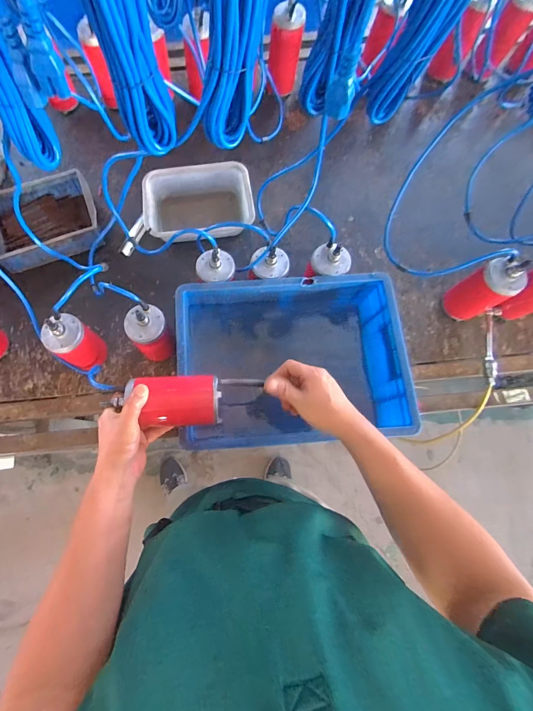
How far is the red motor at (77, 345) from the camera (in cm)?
65.3
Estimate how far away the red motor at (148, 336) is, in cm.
65.3
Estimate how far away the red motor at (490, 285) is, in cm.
67.1
